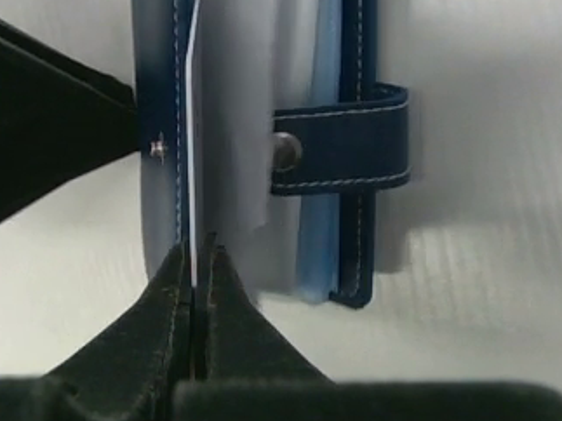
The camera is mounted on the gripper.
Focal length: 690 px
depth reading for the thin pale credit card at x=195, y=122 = 14cm
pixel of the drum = No drum in this image
